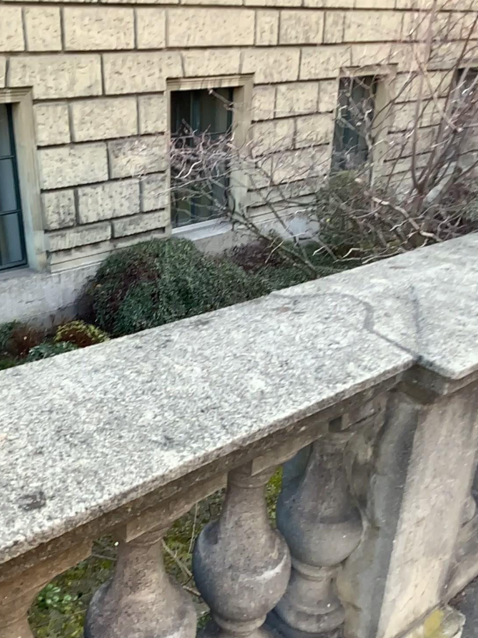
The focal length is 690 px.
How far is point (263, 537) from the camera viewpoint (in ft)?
4.35

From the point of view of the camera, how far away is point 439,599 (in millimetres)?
1960

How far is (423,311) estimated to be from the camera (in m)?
1.34

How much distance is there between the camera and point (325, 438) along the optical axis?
144 cm

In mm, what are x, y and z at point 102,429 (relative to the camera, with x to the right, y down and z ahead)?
(-172, 139, 859)

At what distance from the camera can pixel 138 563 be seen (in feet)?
3.76

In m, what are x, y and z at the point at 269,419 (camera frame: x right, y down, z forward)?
(0.04, 0.14, 0.95)

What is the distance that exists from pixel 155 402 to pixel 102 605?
1.52 feet

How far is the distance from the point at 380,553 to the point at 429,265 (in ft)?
2.17

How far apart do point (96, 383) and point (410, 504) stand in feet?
2.69

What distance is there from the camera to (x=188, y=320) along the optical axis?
1.19 metres

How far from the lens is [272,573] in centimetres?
133

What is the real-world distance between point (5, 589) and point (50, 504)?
21 centimetres

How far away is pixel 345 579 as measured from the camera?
5.27 ft

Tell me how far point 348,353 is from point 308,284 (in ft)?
1.02

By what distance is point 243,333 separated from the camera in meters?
1.16

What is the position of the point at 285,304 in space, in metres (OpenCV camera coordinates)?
(0.09, -0.03, 1.29)
